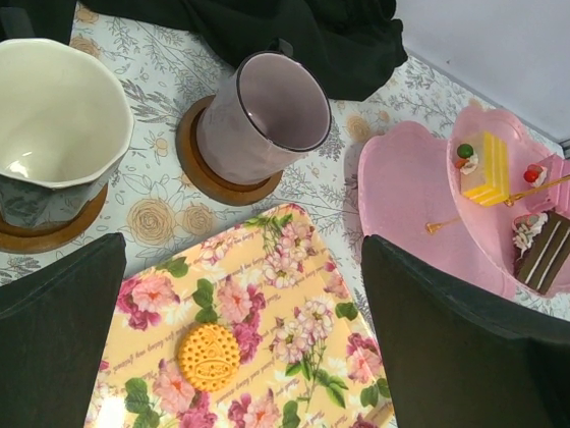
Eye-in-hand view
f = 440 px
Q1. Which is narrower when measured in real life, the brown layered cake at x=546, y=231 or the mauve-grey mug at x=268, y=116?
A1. The brown layered cake.

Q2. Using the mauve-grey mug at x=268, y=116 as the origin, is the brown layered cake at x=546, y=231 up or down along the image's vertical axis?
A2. Down.

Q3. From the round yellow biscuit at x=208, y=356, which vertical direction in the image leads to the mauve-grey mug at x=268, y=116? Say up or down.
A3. Up.

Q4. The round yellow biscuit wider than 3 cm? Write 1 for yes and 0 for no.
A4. 1

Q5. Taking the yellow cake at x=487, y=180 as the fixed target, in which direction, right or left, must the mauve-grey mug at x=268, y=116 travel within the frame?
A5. Right.

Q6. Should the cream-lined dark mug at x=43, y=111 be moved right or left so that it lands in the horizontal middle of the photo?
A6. Right.

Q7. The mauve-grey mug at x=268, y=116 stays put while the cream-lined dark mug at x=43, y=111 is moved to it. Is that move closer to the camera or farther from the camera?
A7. Farther.

